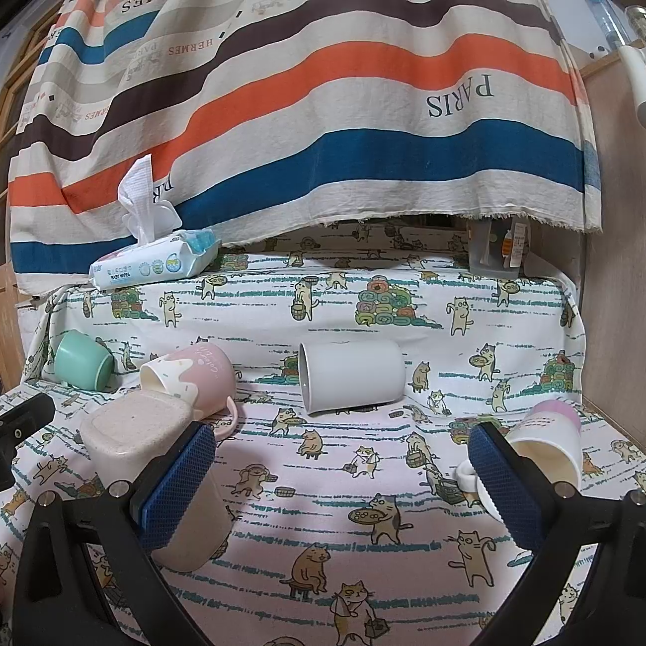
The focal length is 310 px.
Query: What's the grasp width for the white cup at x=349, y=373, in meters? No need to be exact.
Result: Side to side, the width of the white cup at x=349, y=373 is about 0.07 meters.
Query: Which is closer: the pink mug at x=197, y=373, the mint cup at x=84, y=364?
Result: Comparing the pink mug at x=197, y=373 and the mint cup at x=84, y=364, the smaller distance from the camera belongs to the pink mug.
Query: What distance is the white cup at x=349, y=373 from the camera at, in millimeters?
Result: The camera is separated from the white cup at x=349, y=373 by 318 millimeters.
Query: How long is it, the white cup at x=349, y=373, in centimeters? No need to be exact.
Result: Judging from the image, the white cup at x=349, y=373 is about 13 centimeters long.
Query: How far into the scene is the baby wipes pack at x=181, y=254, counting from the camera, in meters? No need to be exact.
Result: The camera sees the baby wipes pack at x=181, y=254 at a depth of 0.37 meters.
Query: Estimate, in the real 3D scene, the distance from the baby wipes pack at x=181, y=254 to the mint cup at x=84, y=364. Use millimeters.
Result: The actual distance between the baby wipes pack at x=181, y=254 and the mint cup at x=84, y=364 is close to 245 millimeters.
